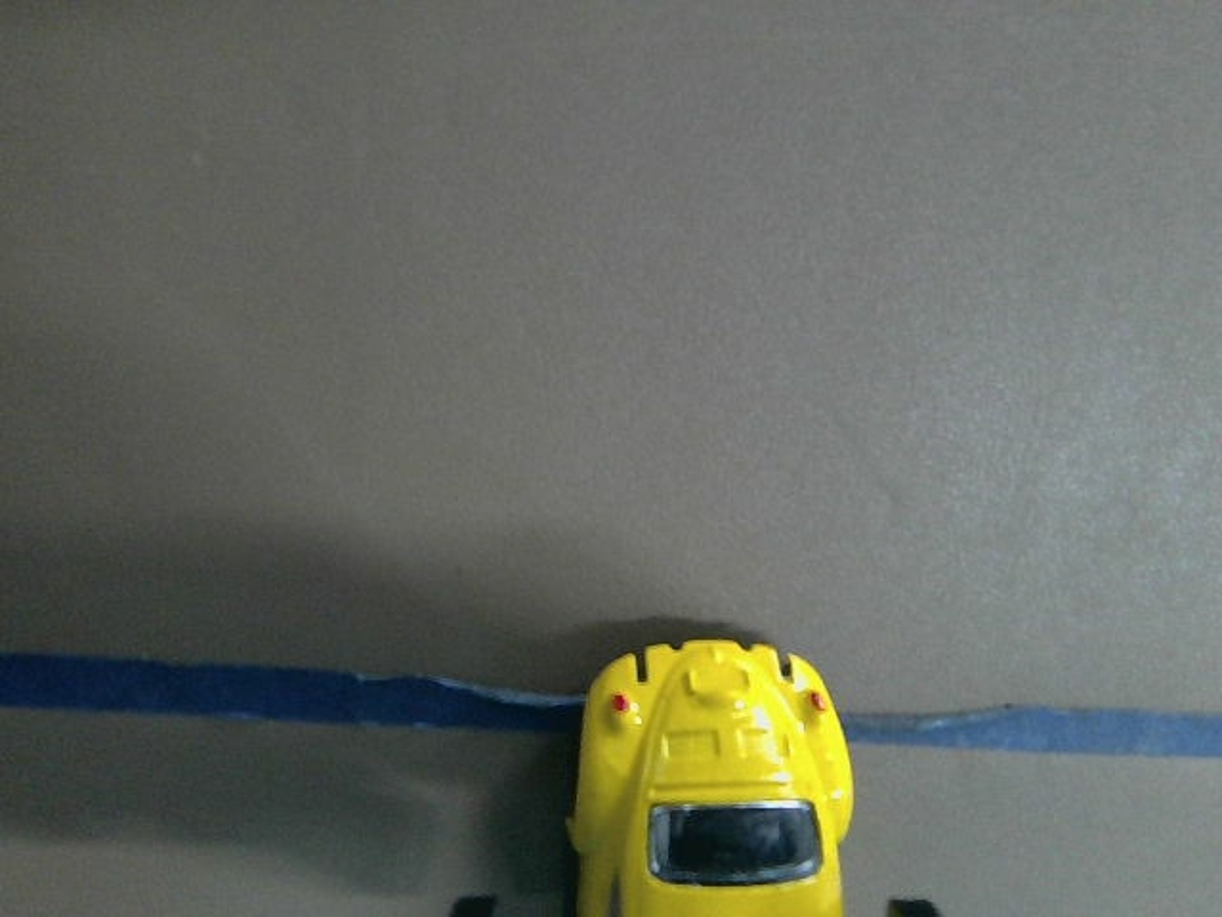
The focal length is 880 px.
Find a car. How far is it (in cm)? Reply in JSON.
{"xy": [715, 772], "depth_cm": 13.3}
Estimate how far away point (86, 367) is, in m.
0.14
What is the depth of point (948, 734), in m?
0.17
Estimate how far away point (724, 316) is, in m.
0.15
